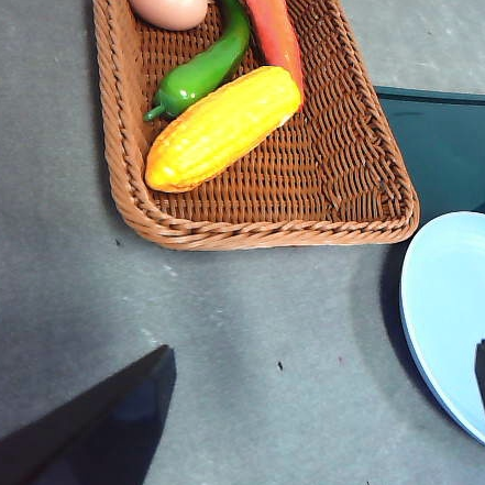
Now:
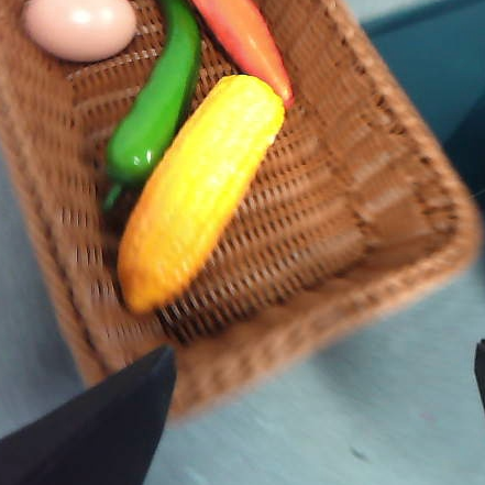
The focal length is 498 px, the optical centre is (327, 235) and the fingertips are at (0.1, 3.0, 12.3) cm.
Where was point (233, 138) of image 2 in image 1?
[262, 100]
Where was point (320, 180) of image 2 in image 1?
[307, 167]
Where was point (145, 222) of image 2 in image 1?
[177, 132]
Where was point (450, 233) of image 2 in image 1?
[400, 215]
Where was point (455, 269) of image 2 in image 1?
[398, 237]
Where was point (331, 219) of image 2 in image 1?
[308, 195]
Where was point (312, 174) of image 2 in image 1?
[302, 161]
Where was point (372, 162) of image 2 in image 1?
[350, 163]
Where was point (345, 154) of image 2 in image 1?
[331, 155]
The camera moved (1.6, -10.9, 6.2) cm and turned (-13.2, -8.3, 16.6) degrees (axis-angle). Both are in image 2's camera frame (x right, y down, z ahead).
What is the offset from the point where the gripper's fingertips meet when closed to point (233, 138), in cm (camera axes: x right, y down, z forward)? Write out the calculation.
In image 1: (262, 100)
Lens distortion: small
Without the rotation = (262, 100) rotated by (13.2, 8.3, -16.6) degrees = (275, -13)
Disparity in y = -13 - 138 = -151 px
Pixels from centre = -13 - 235 = -248 px
Depth = (focal length * move down - pixels from centre * move ahead) / disparity = (498 * (-10.9) - (-248) * 6.2) / (-151) = (-5428.2 - (-1537.6)) / (-151) = -3890.6 / (-151) = 25.8 cm
Right of the camera = (x - centre x) * depth / focal length = (233 - 327) * 25.8 / 498 = -4.9 cm
Down from the camera = (y - centre y) * depth / focal length = (138 - 235) * 25.8 / 498 = -5.0 cm
From the fingertips = (right, down, depth) - fingertips = (-4.9, -5.0, 25.8) - (0.1, 3.0, 12.3) = (-5.0, -8.0, 13.5) cm
Is that point where the fingertips would close? no
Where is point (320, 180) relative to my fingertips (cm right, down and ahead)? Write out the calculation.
In image 1: (307, 167)
Lens distortion: small
Without the rotation = (307, 167) rotated by (13.2, 8.3, -16.6) degrees = (342, 44)
Disparity in y = 44 - 180 = -136 px
Pixels from centre = 44 - 235 = -191 px
Depth = (focal length * move down - pixels from centre * move ahead) / disparity = (498 * (-10.9) - (-191) * 6.2) / (-136) = (-5428.2 - (-1184.2)) / (-136) = -4244 / (-136) = 31.2 cm
Right of the camera = (x - centre x) * depth / focal length = (320 - 327) * 31.2 / 498 = -0.4 cm
Down from the camera = (y - centre y) * depth / focal length = (180 - 235) * 31.2 / 498 = -3.4 cm
From the fingertips = (right, down, depth) - fingertips = (-0.4, -3.4, 31.2) - (0.1, 3.0, 12.3) = (-0.5, -6.4, 18.9) cm
Is that point where the fingertips would close? no
